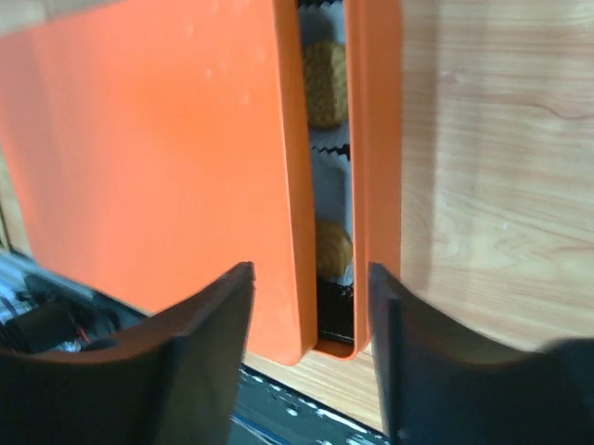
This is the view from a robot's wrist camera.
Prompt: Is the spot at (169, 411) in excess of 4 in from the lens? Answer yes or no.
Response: no

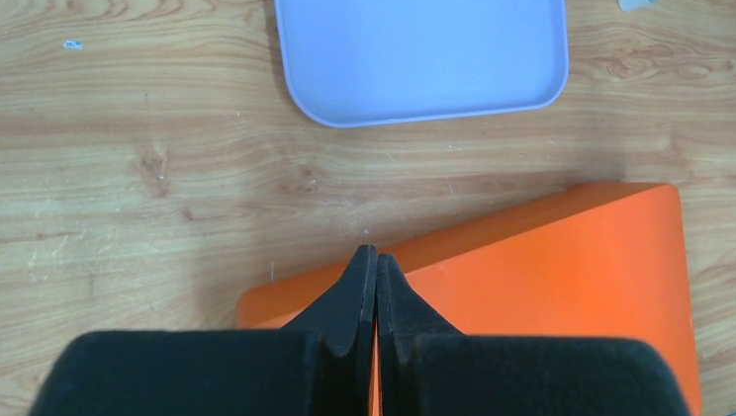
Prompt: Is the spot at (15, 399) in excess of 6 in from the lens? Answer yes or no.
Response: yes

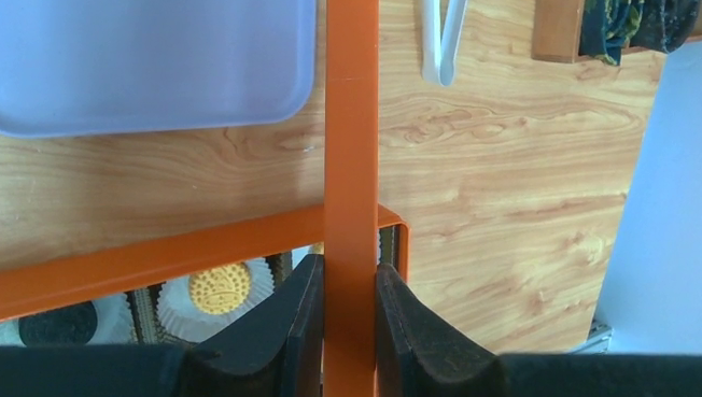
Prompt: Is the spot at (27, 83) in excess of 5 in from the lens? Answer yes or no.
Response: yes

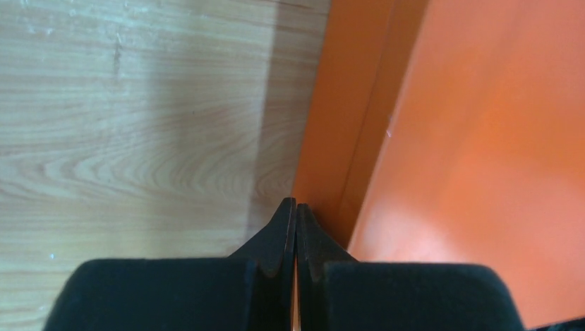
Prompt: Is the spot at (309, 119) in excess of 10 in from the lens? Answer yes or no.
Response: no

